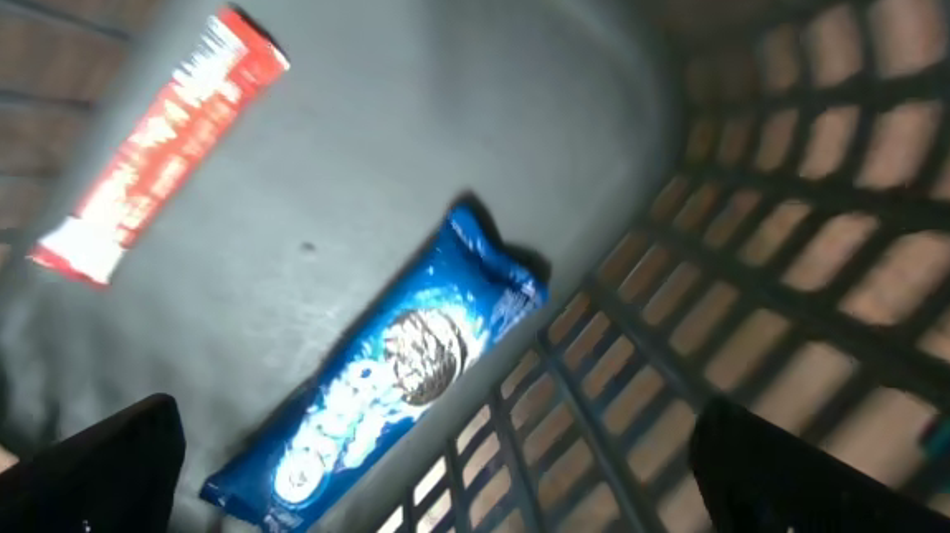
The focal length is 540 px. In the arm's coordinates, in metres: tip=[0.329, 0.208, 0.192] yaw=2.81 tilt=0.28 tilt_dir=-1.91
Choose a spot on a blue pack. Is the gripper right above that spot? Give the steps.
Blue pack: pixel (468, 292)
Where the gripper would land: (432, 246)
Error right in the image ≈ 0.017 m
Error up in the image ≈ -0.019 m
Image right, in the arm's axes = (cos(yaw), sin(yaw)) = (cos(2.81), sin(2.81)) = (-0.946, 0.326)
Image up, in the arm's axes = (-sin(yaw), cos(yaw)) = (-0.326, -0.946)
Move = error right · image right + error up · image up = 0.017 · (-0.946, 0.326) + (-0.019) · (-0.326, -0.946) = (-0.010, 0.024) m
Target = tip + move = (0.329, 0.208) + (-0.010, 0.024) = (0.319, 0.232) m
Distance to move = √((-0.010)² + 0.024²) = 0.026 m
Lined up (within 0.02 m)? 0.026 ≥ 0.02, so no
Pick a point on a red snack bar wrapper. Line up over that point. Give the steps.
Red snack bar wrapper: pixel (237, 61)
Where the gripper would land: (432, 246)
Error right in the image ≈ -0.092 m
Error up in the image ≈ 0.085 m
Image right, in the arm's axes = (cos(yaw), sin(yaw)) = (cos(2.81), sin(2.81)) = (-0.946, 0.326)
Image up, in the arm's axes = (-sin(yaw), cos(yaw)) = (-0.326, -0.946)
Move = error right · image right + error up · image up = -0.092 · (-0.946, 0.326) + 0.085 · (-0.326, -0.946) = (0.059, -0.110) m
Target = tip + move = (0.329, 0.208) + (0.059, -0.110) = (0.388, 0.098) m
Distance to move = √(0.059² + (-0.110)²) = 0.125 m
Already lined up (within 0.02 m)? 0.125 ≥ 0.02, so no
